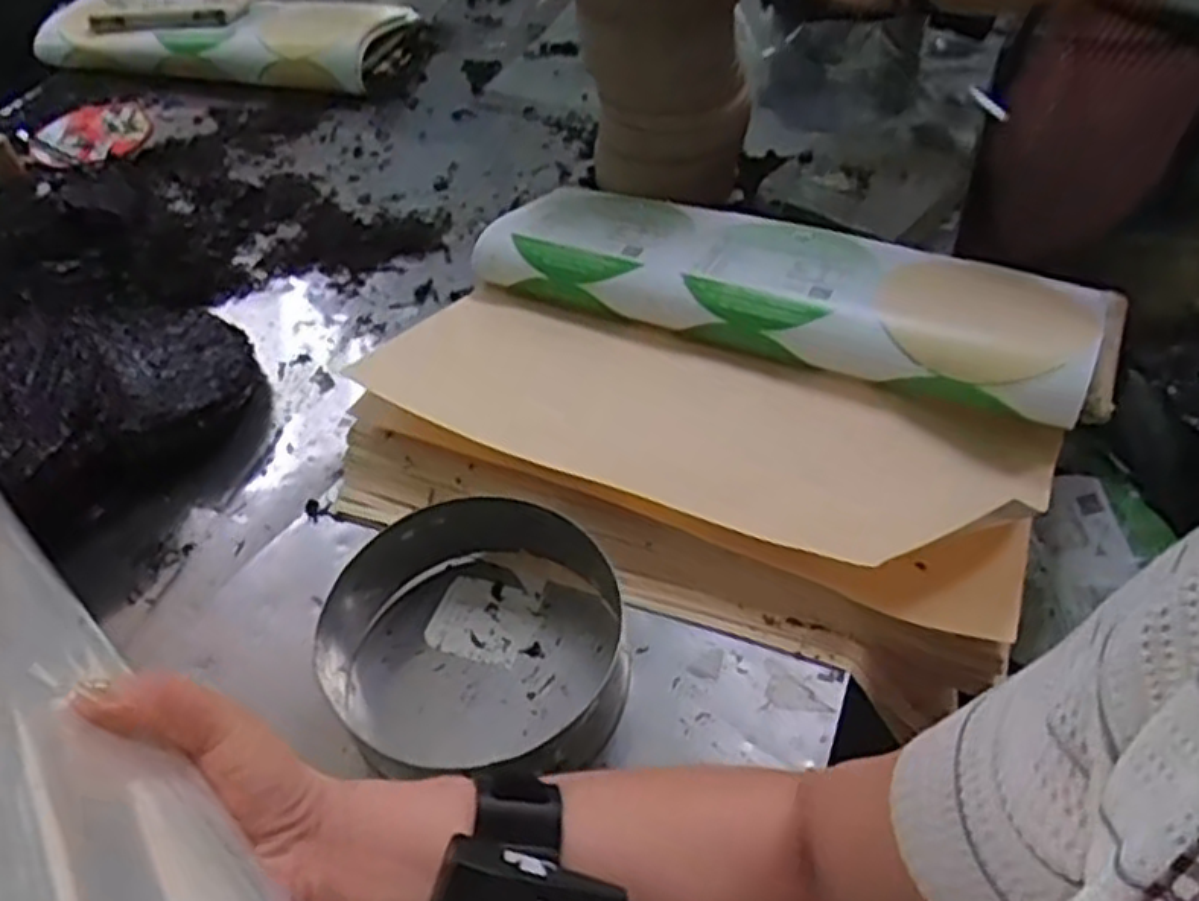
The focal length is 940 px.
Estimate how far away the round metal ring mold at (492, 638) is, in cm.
58.4
